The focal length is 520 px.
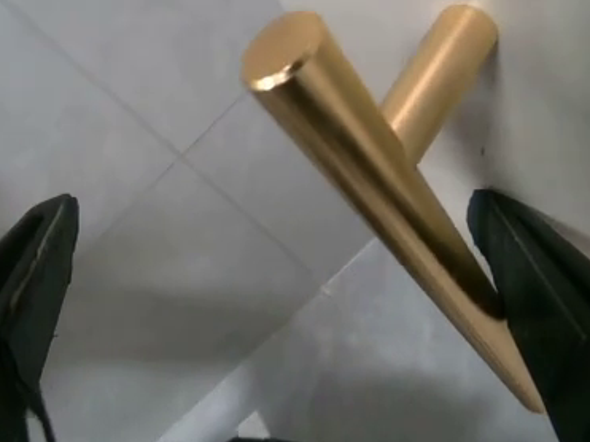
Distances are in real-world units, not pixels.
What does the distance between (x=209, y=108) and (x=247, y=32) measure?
10.2cm

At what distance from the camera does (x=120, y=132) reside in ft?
1.996

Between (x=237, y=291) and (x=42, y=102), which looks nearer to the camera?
(x=42, y=102)

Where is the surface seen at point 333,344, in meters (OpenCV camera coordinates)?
(0.057, 0.193, 0.826)

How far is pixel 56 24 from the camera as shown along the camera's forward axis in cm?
51.3

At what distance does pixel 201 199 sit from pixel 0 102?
276 millimetres

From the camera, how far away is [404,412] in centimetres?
72.1

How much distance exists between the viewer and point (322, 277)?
2.931 ft

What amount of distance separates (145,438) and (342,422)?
0.416m

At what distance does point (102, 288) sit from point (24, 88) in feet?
1.021

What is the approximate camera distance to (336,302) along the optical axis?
85.6 cm

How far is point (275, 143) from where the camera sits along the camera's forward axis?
70.5 cm

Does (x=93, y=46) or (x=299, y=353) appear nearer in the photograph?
(x=93, y=46)

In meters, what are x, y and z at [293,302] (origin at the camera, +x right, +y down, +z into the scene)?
(-0.005, 0.141, 0.899)

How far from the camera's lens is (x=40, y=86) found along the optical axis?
542mm

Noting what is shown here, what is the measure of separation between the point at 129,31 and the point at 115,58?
0.111 feet

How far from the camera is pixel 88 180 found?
2.057 feet

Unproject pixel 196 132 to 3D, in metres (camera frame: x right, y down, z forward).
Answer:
(-0.125, -0.111, 0.647)

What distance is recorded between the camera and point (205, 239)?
75.0 centimetres

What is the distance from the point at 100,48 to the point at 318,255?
47.4 centimetres

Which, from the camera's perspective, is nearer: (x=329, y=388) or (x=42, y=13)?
(x=42, y=13)
